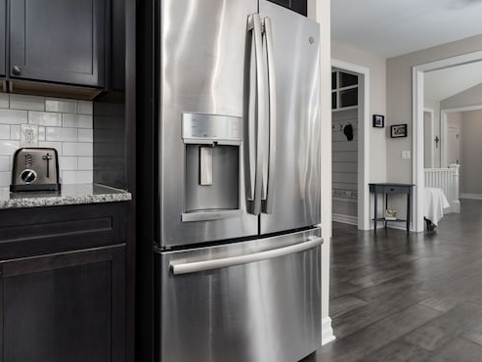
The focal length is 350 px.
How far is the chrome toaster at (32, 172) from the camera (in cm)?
163.6
